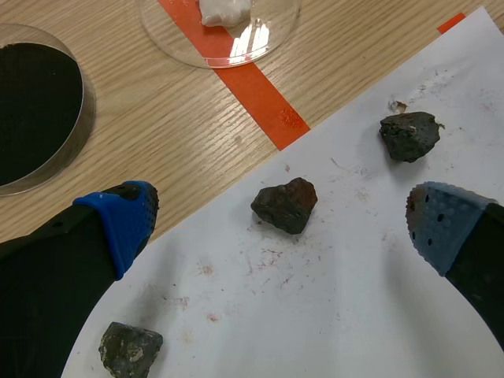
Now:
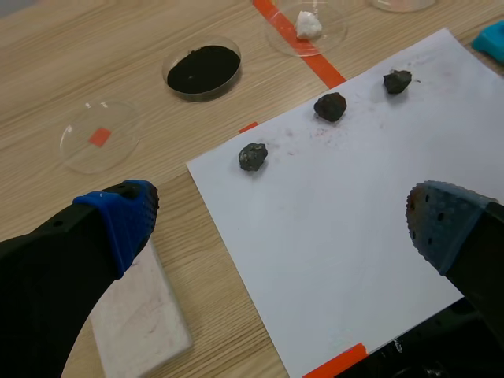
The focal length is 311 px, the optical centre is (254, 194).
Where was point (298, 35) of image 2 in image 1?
[205, 19]
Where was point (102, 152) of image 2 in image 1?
out of view
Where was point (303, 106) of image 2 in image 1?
[230, 194]
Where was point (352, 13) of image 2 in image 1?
out of view
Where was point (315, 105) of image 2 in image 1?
[254, 205]
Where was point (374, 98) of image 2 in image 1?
[365, 168]
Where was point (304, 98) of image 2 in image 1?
[230, 173]
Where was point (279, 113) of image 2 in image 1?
[181, 213]
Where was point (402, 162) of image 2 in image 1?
[429, 320]
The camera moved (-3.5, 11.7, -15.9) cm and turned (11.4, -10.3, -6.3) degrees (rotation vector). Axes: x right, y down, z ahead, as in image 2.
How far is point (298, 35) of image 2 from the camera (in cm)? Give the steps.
In image 1: (205, 19)
Lens distortion: small
Without the rotation = (205, 19) rotated by (-11.4, 10.3, 6.3) degrees = (278, 93)
Disparity in y = 93 − 35 = 58 px
Pixels from centre = 93 − 194 = -101 px
Depth = (focal length × move down − pixels from centre × move ahead) ÷ disparity = (311 × 11.7 − (-101) × (-15.9)) ÷ 58 = (3638.7 − 1605.9) ÷ 58 = 2032.8 ÷ 58 = 35.0 cm
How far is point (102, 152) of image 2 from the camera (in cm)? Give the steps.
In image 1: out of view, so can't triangulate
Estimated depth ≈ 31.5 cm
